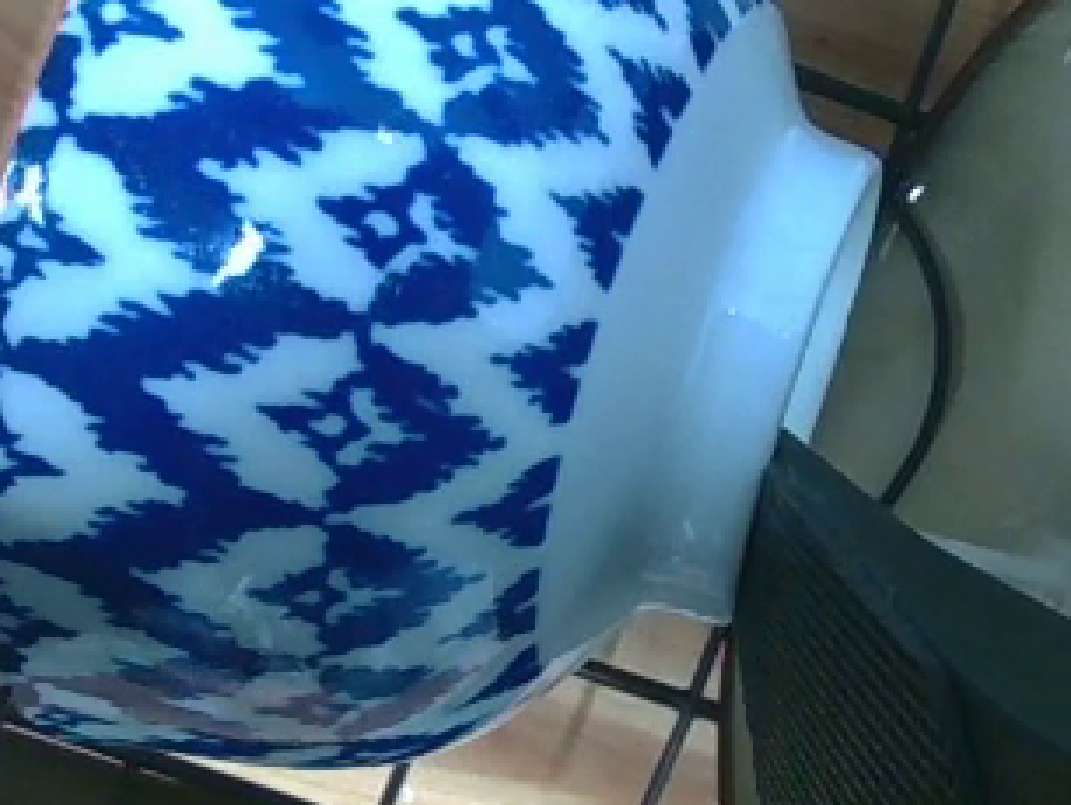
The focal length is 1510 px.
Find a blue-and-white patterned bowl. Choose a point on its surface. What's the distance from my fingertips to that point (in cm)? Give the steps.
Where the fingertips would meet: pixel (381, 444), depth ~ 14.9 cm
Blue-and-white patterned bowl: pixel (428, 229), depth ~ 11.1 cm
Ahead = object depth - fingertip depth = 11.1 - 14.9 = -3.8 cm
Right of the fingertips ~ 0.5 cm
Down from the fingertips ~ -2.1 cm
Distance = sqrt(ahead**2 + right**2 + down**2) = sqrt((-3.8)**2 + 0.5**2 + (-2.1)**2) = 4.4 cm
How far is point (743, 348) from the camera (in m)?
0.127
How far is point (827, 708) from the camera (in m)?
0.103
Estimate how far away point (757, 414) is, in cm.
12.8
